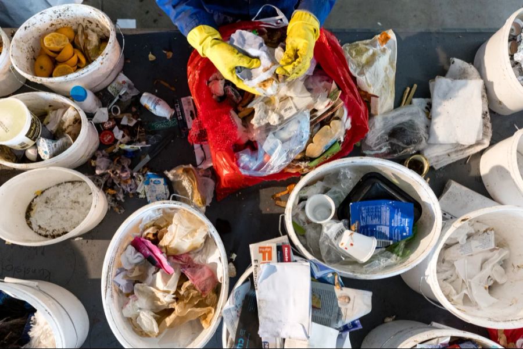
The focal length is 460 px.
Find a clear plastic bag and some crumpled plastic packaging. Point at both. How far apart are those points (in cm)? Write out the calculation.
Clear plastic bag: pixel (275, 146), depth: about 97.1 cm
Crumpled plastic packaging: pixel (375, 68), depth: about 110.6 cm
Offset in the image plane: about 31.5 cm
Depth offset = 110.6 - 97.1 = 13.5 cm
Total distance = sqrt(offset in the image plane^2 + depth offset^2) = sqrt(31.5^2 + 13.5^2) = 34.3 cm
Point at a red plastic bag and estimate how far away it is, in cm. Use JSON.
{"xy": [227, 130], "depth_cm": 97.8}
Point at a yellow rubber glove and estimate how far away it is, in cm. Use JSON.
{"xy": [221, 54], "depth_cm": 92.3}
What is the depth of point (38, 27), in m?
1.096
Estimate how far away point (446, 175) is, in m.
1.191
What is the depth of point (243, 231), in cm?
115.1
